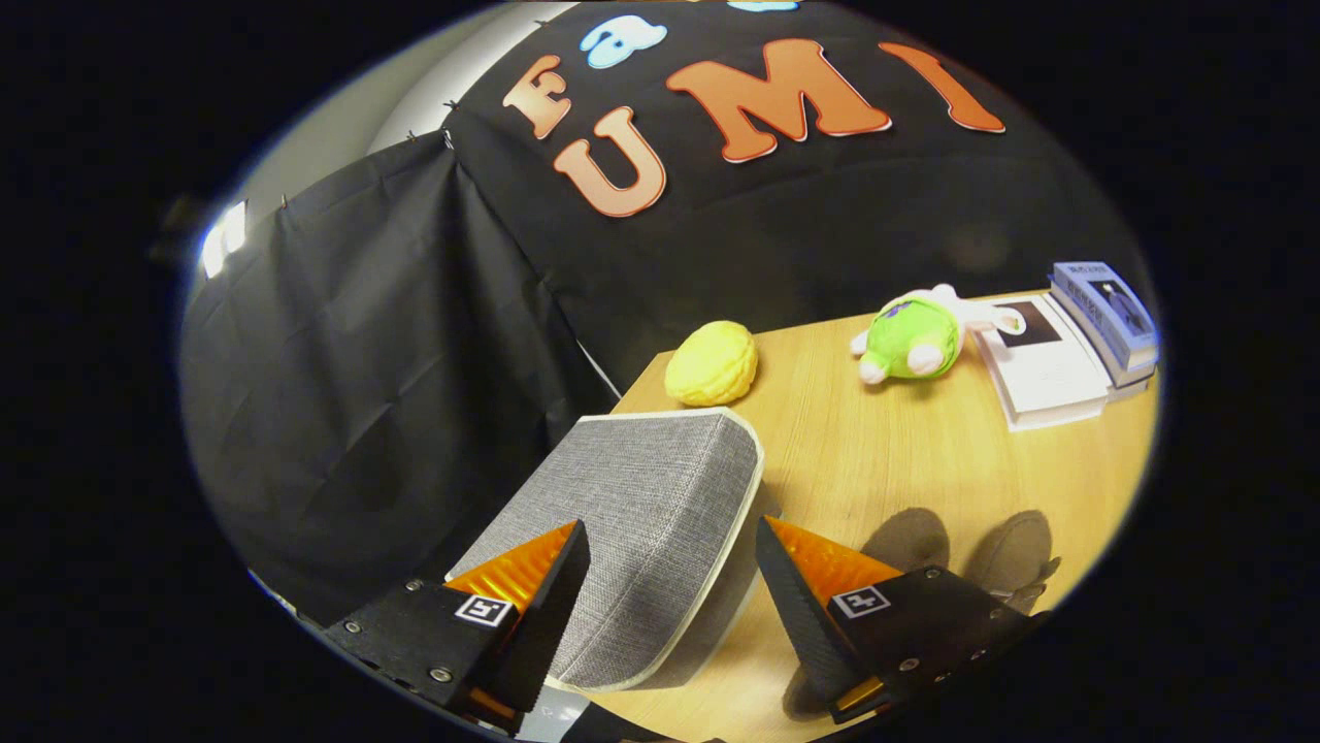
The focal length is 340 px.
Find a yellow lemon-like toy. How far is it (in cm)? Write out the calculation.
Pixel: (712, 360)
Opposite edges: (667, 363), (758, 363)
Apparent size = 758 - 667 = 91 px
Actual size ≈ 14.9 cm
Distance = focal length * actual size / apparent size = 340 * 14.9 / 91 = 55.7 cm
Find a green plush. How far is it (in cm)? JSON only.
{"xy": [912, 334], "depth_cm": 31.8}
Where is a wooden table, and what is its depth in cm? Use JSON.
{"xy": [906, 464], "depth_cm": 29.7}
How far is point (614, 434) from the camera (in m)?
0.31
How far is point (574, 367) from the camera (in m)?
1.03
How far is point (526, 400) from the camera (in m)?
0.96
